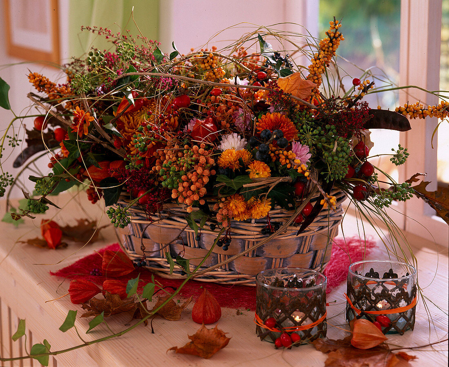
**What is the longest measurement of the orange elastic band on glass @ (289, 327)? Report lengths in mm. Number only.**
69

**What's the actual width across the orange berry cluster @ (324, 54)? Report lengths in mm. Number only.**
21

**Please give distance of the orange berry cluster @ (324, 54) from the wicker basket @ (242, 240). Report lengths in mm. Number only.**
242

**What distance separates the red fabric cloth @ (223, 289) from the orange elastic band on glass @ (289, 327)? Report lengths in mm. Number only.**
151

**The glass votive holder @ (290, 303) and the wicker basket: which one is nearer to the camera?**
glass votive holder

